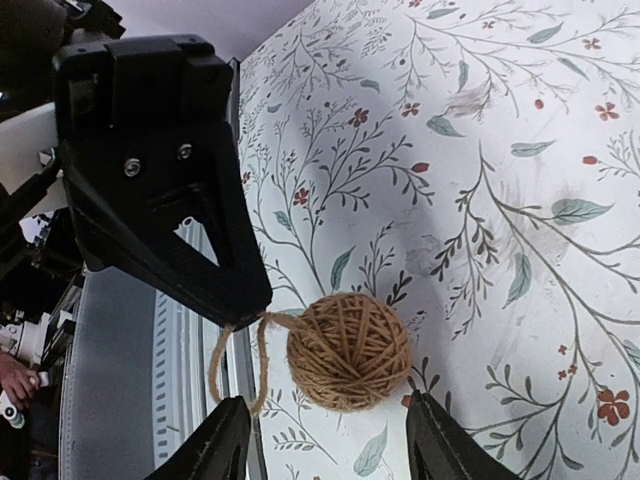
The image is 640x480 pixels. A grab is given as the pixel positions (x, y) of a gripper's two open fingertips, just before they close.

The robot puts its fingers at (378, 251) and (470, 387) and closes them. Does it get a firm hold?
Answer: No

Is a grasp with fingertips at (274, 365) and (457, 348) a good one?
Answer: Yes

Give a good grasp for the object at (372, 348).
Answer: [[304, 286], [405, 439]]

